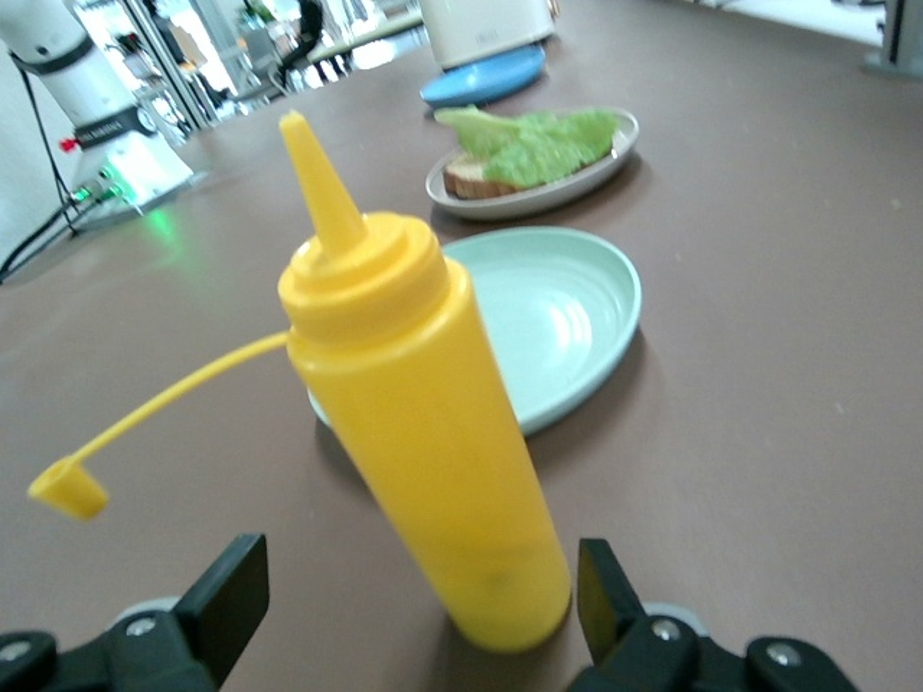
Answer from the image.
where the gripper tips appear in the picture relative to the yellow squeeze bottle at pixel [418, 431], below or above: below
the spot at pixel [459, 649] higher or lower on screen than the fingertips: lower
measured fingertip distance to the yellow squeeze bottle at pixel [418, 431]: 5.4 cm
